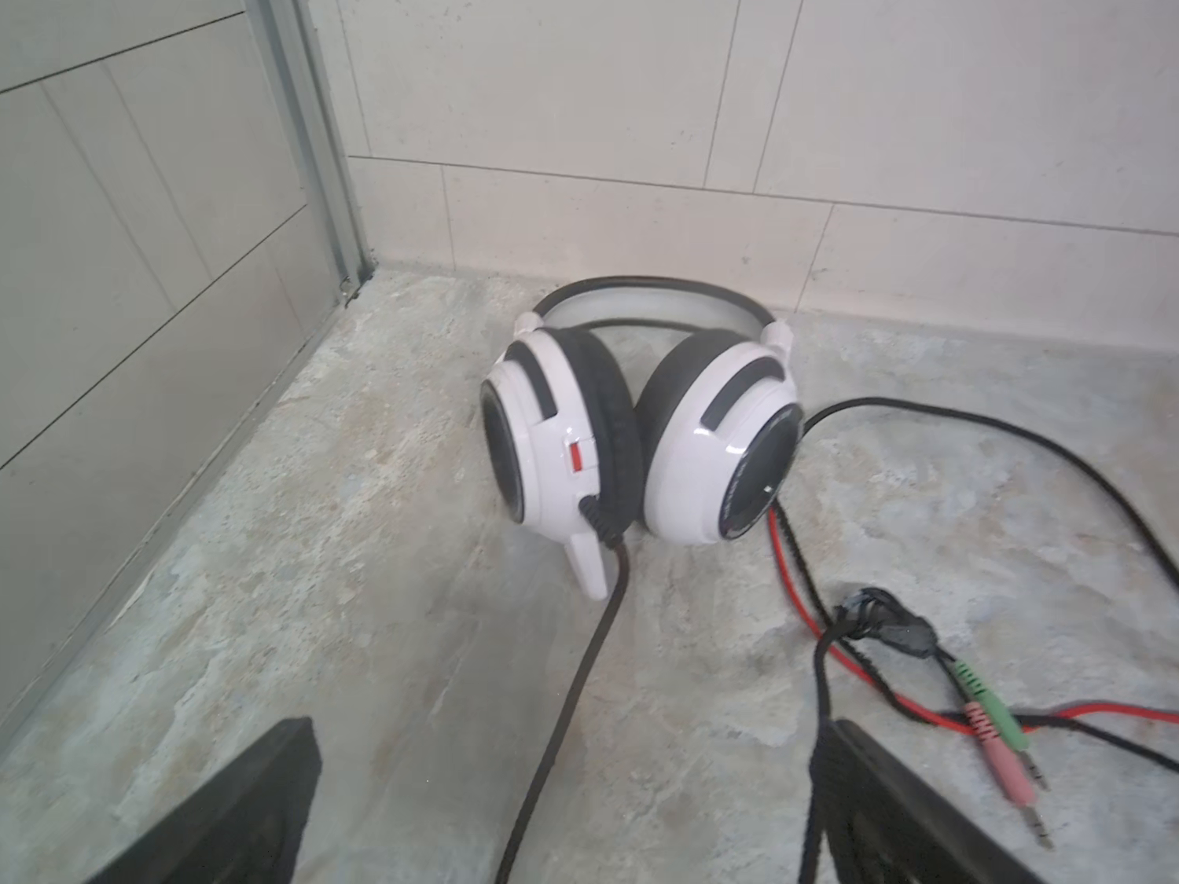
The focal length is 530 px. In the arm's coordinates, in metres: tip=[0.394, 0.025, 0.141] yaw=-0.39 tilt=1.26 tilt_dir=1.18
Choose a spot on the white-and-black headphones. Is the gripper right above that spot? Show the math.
White-and-black headphones: at (680, 460)
Going straight down, the gripper lands at: (553, 881)
Gap right in the image: about 0.051 m
Gap up in the image: about 0.120 m
Image right, in the arm's axes = (cos(yaw), sin(yaw)) = (cos(-0.39), sin(-0.39)) = (0.925, -0.380)
Image up, in the arm's axes = (-sin(yaw), cos(yaw)) = (0.380, 0.925)
Move = gap right * image right + gap up * image up = 0.051 * (0.925, -0.380) + 0.120 * (0.380, 0.925) = (0.093, 0.092) m
New position = tip + move = (0.394, 0.025) + (0.093, 0.092) = (0.487, 0.117) m
Distance to move = sqrt(0.093^2 + 0.092^2) = 0.131 m
Lined up (within 0.02 m)? 0.131 >= 0.02, so no
